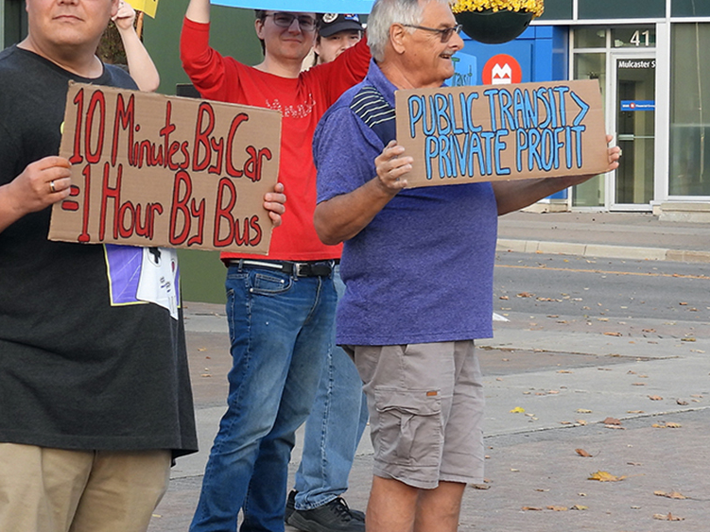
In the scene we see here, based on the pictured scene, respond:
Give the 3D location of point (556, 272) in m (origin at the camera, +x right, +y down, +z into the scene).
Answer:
(2.38, 0.08, 25.47)

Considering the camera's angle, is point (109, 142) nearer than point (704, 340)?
Yes

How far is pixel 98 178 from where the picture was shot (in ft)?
15.1

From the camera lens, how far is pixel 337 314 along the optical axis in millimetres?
6259

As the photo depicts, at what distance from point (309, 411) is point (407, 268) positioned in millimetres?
1532

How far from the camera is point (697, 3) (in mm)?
37131

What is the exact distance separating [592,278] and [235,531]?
17637 millimetres

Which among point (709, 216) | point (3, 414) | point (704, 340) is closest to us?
point (3, 414)

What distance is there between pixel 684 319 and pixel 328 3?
39.5 ft

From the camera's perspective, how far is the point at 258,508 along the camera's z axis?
24.2ft

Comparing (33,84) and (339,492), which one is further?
(339,492)

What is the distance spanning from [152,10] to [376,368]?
9.70 feet

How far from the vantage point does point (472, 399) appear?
617 centimetres

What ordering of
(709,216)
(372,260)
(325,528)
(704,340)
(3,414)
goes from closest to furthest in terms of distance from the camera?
1. (3,414)
2. (372,260)
3. (325,528)
4. (704,340)
5. (709,216)

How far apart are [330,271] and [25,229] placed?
2790 mm

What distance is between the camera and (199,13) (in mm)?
7097

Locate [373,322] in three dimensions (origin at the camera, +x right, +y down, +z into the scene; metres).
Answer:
(0.05, 0.16, 6.05)

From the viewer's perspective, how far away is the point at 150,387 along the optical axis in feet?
15.4

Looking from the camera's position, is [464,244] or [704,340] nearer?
[464,244]

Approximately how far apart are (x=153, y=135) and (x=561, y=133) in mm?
1743

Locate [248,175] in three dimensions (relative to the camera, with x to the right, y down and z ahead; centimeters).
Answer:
(-26, -22, 527)

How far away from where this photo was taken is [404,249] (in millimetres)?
6088

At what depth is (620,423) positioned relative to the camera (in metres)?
11.7
